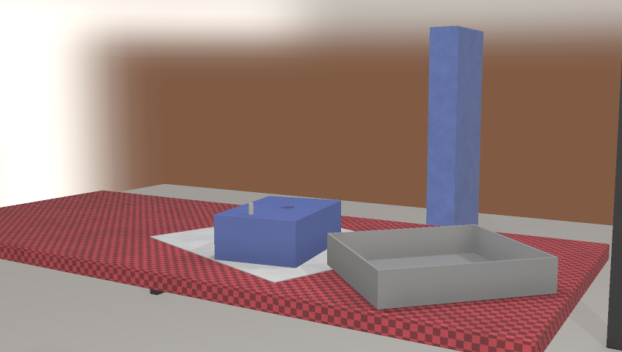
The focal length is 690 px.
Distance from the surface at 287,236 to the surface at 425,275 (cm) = 25.4
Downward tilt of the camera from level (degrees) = 7
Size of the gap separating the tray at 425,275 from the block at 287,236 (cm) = 3.5
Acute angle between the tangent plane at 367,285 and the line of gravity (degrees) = 0
